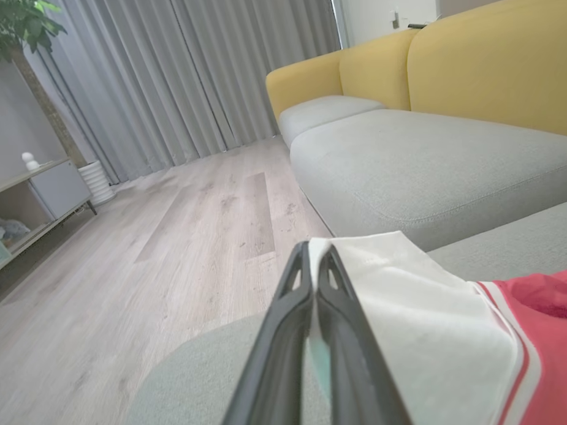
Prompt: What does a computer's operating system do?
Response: It manages the hardware and lets other programs run.

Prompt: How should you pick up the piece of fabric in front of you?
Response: Pinch a fold and lift gently

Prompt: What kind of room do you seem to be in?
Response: A living room

Prompt: Estimate how far the spot at pixel (507, 195) lies from the yellow-backed sofa at (534, 73) in the physical scene. Answer in feet. Tell me briefly.
Response: About 1.5 ft.

Prompt: Are the camera and the yellow-backed sofa at (534, 73) more than 1.4 ft apart? Answer yes or no.
Response: yes

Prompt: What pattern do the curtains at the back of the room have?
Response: They hang in vertical folds that look like long stripes.

Prompt: What's the range from the camera to the spot at pixel (308, 191) (feet)? Answer in a sentence.
Response: The camera is 4.0 ft from the spot at pixel (308, 191).

